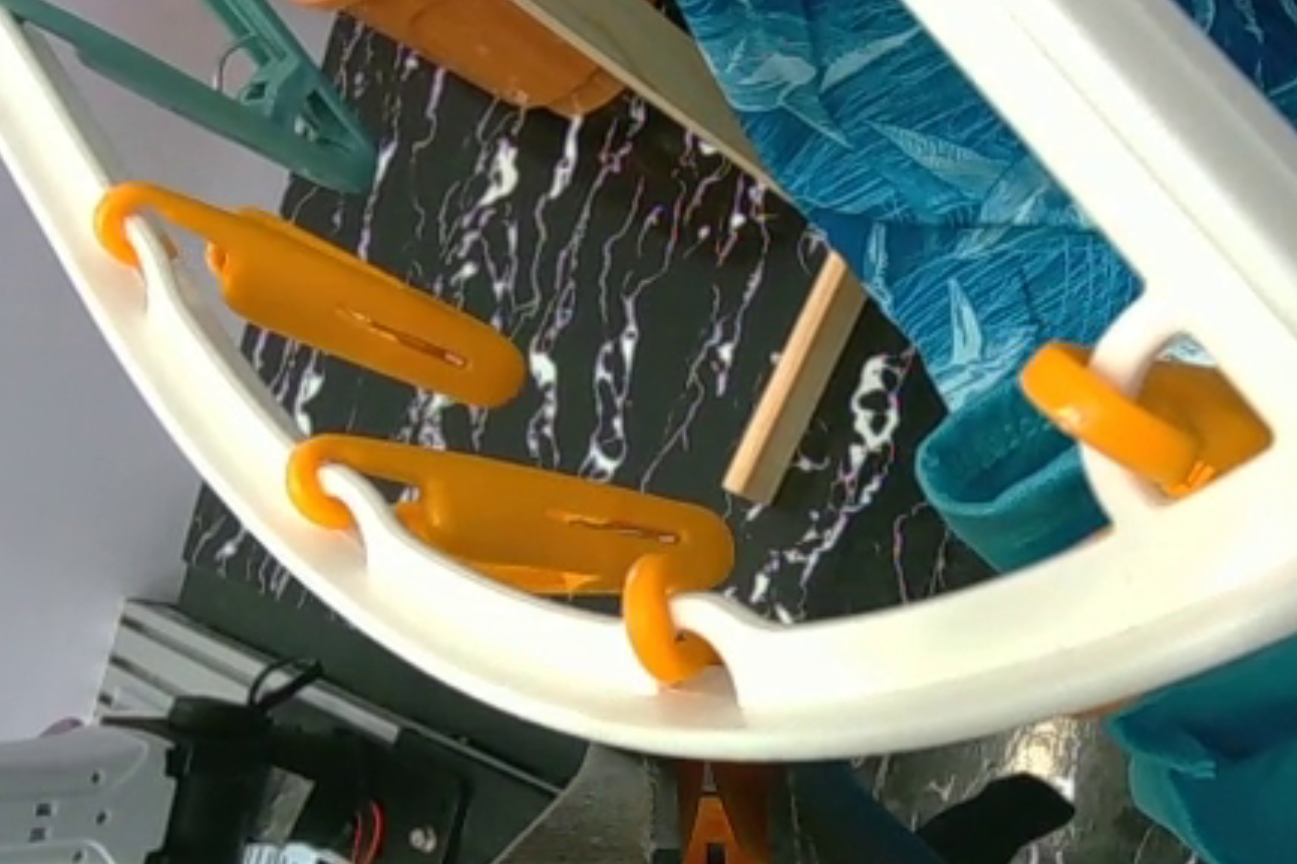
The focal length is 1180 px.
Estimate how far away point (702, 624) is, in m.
0.110
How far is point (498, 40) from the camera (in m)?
0.589
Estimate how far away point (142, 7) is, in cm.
77.9
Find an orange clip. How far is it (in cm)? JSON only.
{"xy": [290, 284], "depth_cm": 17.4}
